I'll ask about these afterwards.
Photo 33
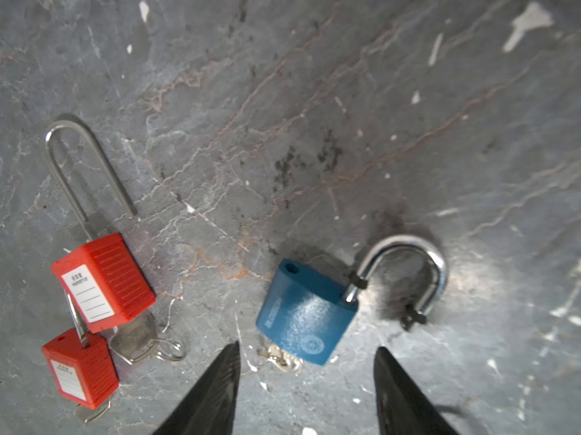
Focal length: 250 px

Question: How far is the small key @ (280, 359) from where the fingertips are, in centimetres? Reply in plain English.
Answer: 4.9 centimetres, roughly.

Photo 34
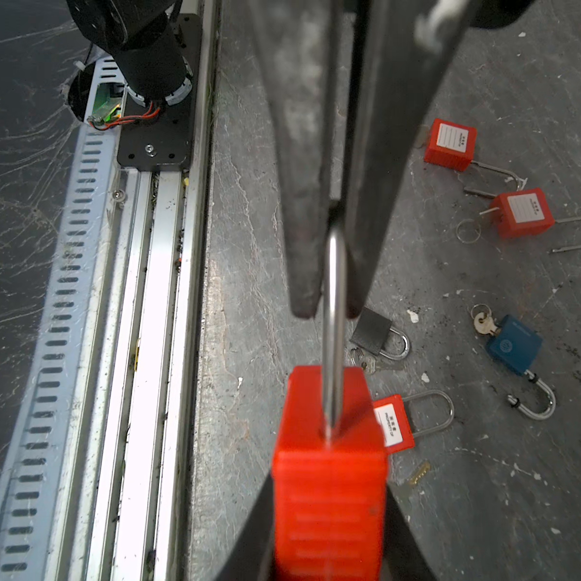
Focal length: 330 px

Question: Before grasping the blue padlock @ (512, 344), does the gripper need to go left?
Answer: No

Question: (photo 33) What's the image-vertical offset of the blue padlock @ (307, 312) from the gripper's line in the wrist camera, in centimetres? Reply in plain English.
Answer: Shift 0.8 centimetres up to line up.

